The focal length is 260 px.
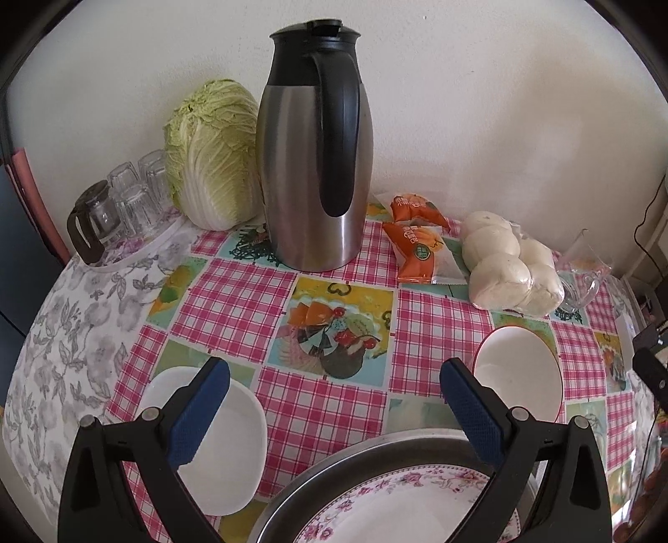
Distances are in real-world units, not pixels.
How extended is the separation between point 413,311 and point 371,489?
0.192 meters

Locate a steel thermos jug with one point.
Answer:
(313, 167)

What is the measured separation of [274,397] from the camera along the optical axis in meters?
0.220

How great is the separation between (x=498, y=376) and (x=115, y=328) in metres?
0.472

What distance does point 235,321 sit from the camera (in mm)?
264

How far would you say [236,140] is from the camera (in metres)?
0.238

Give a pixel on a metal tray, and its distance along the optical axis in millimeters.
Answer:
(368, 445), 151 millimeters

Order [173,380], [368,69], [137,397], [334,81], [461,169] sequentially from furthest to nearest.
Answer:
[461,169], [368,69], [137,397], [173,380], [334,81]

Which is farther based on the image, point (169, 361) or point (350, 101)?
point (169, 361)

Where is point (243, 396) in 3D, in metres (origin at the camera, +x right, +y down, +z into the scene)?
(-0.064, 0.077, 0.163)

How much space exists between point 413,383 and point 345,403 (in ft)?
0.229

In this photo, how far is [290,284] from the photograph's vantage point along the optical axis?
0.303 m

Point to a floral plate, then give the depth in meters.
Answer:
(397, 501), 0.142 meters

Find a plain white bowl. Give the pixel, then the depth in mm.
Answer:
(226, 451), 182 mm

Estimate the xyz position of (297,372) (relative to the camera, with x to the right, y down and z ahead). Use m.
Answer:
(-0.034, 0.082, 0.235)

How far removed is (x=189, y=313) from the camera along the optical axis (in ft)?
0.880

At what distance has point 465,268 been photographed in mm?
320

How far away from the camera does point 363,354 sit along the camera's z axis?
0.815 feet

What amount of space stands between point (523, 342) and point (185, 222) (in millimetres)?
499

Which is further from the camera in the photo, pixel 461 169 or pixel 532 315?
pixel 461 169

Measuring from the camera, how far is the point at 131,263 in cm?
31.5

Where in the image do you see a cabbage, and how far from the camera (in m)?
(213, 155), 0.236 m
